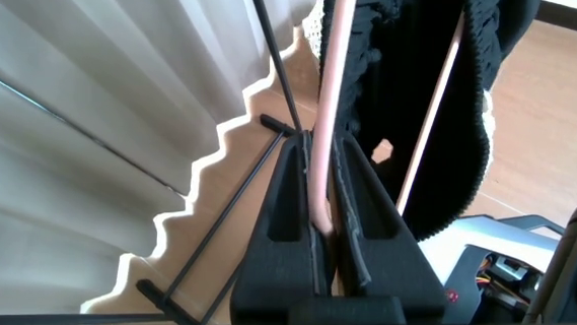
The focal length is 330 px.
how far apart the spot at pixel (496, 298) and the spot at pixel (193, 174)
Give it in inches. 42.6 in.
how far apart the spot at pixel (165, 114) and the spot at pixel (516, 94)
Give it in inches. 50.5 in.
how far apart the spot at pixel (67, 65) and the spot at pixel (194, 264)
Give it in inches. 30.4 in.
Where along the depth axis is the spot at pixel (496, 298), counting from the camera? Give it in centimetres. 83.2 cm.
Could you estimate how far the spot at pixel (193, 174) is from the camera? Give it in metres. 1.338 m.
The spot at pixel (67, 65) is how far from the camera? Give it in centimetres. 74.5 cm.
